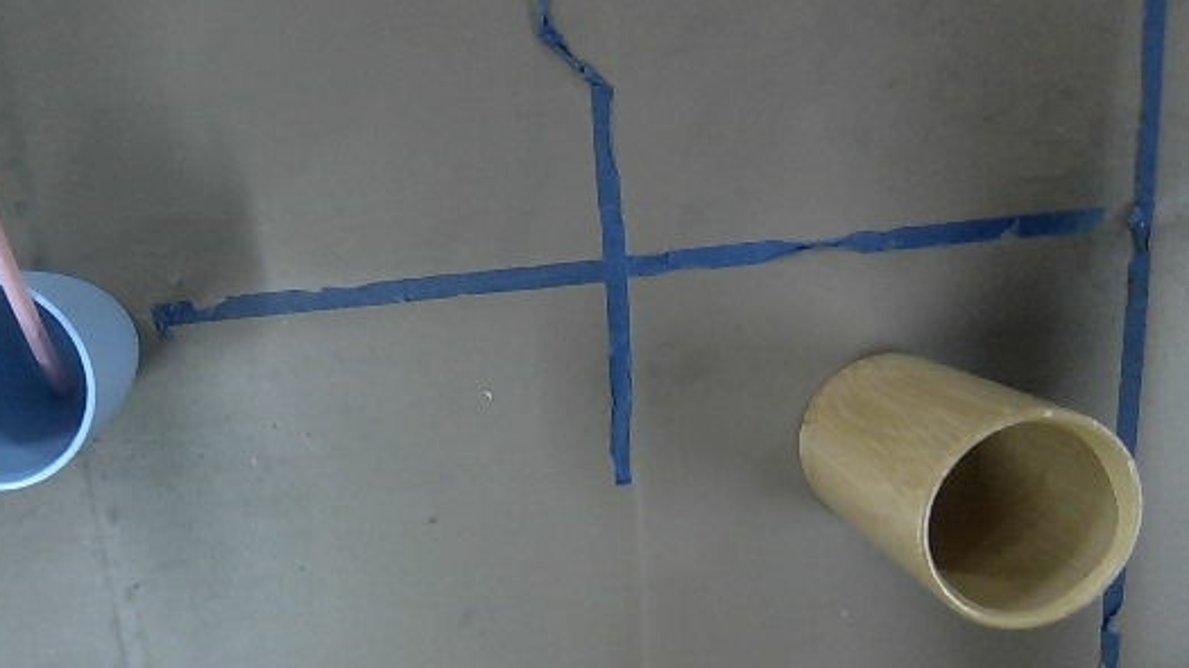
the cup seen at <997, 492> real width: 8 centimetres.
the cup seen at <997, 492> longest dimension: 14 centimetres.
